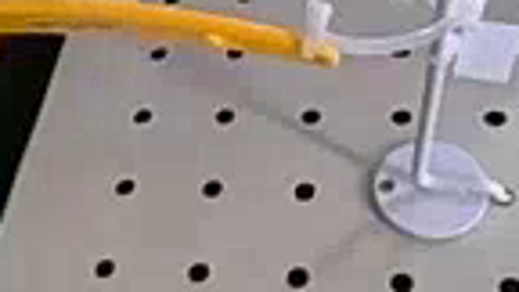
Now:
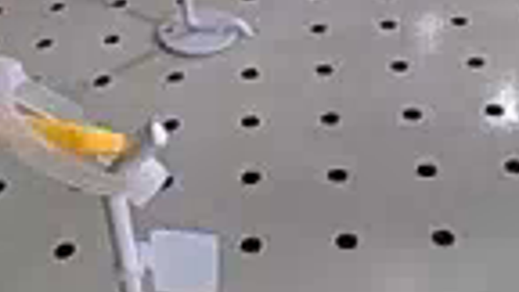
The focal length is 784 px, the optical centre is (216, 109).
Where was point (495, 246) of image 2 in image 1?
out of view
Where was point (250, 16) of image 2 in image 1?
out of view
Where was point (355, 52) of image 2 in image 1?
out of view
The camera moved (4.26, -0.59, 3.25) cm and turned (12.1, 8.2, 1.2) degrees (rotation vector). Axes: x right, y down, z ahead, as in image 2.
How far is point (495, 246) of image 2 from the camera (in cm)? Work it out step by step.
Match in image 1: out of view, so can't triangulate
Depth ≈ 23.0 cm
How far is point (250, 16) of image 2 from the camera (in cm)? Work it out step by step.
Match in image 1: out of view, so can't triangulate
Depth ≈ 33.6 cm
